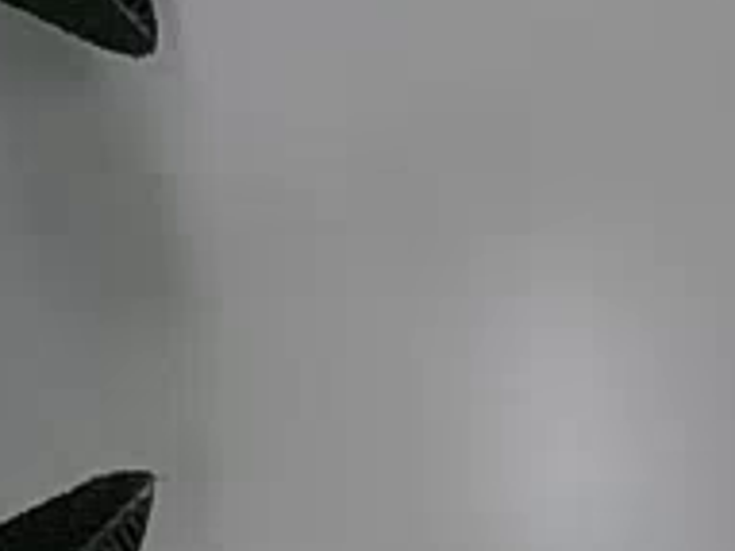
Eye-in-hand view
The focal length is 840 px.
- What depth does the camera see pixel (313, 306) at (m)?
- 0.239 metres.
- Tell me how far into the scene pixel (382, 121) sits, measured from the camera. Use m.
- 0.229 metres.
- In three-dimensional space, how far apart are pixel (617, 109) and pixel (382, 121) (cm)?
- 8.3 centimetres.
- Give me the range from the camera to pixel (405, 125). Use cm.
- 23.2 centimetres.
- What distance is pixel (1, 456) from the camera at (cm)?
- 23.1 centimetres.
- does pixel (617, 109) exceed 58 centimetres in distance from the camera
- No.
